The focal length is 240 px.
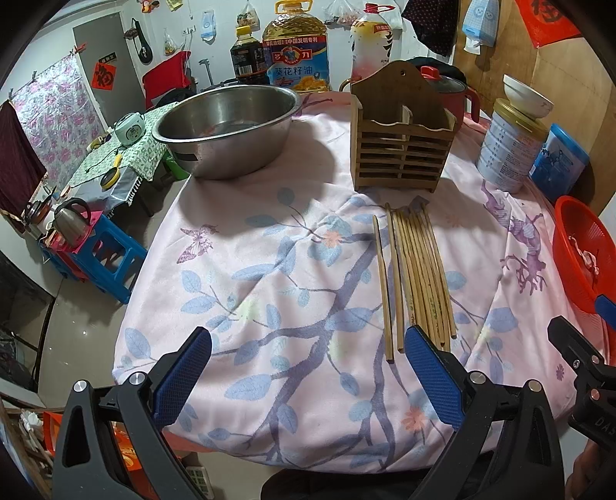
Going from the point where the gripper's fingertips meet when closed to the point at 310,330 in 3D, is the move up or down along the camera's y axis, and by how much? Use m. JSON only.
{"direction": "down", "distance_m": 0.038}

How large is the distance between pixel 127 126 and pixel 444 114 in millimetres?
1711

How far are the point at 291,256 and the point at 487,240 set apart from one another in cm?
30.0

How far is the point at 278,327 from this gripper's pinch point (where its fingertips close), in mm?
126

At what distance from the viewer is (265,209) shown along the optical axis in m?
0.341

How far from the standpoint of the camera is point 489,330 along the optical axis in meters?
0.221

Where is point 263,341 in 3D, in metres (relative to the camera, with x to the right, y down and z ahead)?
(-0.048, 0.085, 0.238)

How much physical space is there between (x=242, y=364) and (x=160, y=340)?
11.3 cm

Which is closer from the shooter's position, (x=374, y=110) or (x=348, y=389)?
(x=348, y=389)

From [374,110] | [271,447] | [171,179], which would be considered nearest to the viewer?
[271,447]

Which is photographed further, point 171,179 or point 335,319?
point 171,179

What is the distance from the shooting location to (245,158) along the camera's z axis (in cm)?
34.1

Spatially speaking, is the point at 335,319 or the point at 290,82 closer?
the point at 335,319

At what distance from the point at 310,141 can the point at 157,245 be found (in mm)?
350

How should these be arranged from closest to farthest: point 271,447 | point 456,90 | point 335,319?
point 271,447, point 335,319, point 456,90

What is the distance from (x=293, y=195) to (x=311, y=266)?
12.9 centimetres

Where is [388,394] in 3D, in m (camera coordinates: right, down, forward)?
(0.079, 0.132, 0.200)

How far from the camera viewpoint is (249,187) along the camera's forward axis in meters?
0.369

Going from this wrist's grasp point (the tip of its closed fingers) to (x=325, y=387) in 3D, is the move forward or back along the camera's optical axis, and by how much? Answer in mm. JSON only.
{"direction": "forward", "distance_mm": 79}

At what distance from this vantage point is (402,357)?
0.220 metres

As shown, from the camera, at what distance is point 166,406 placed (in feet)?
0.201

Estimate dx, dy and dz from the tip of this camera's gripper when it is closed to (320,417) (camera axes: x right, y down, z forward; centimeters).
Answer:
(1.1, 11.4, 6.1)

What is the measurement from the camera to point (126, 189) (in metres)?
1.060

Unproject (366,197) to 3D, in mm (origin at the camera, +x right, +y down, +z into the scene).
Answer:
(85, -96, 338)

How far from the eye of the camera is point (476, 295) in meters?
0.247

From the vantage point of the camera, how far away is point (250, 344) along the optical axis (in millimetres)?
237

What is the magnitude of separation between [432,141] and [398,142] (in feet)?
0.177
